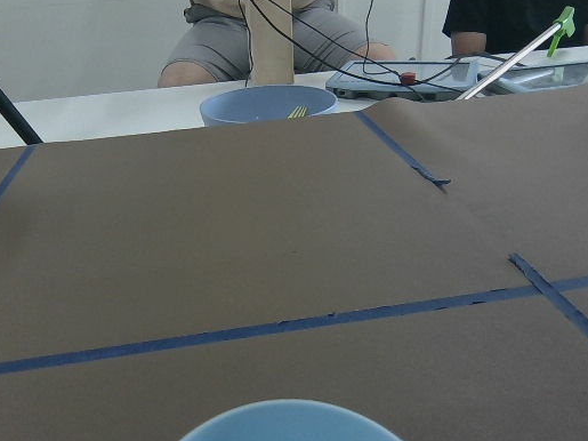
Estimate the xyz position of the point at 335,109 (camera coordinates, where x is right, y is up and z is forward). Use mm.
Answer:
(56, 152, 732)

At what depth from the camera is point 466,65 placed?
118.0 cm

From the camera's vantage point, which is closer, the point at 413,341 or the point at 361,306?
the point at 413,341

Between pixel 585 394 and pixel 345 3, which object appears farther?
pixel 345 3

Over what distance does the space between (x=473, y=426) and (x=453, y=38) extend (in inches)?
61.04

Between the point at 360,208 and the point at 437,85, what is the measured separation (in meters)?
0.698

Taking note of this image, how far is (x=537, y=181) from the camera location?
0.478 m

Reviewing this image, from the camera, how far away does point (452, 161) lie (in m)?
0.523

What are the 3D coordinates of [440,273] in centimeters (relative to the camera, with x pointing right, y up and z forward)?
(9.7, -3.5, 35.7)

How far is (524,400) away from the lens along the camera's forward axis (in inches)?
10.20

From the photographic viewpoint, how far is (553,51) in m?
1.355

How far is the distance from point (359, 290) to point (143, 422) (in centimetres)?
15.6

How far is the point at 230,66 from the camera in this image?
56.55 inches

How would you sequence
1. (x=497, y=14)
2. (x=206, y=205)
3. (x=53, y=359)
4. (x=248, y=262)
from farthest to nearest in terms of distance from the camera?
(x=497, y=14), (x=206, y=205), (x=248, y=262), (x=53, y=359)

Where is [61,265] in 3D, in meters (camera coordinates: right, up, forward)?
(-0.172, -0.033, 0.383)

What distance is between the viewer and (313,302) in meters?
0.334

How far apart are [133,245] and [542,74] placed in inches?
38.34

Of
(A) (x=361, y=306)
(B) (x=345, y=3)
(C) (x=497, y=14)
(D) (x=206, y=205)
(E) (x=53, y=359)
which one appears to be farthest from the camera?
(B) (x=345, y=3)

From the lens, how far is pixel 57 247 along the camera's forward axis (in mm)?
407

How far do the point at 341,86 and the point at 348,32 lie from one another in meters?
0.413

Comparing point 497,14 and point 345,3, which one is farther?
point 345,3

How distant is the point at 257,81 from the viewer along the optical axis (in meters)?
1.232

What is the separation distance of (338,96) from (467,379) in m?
0.918
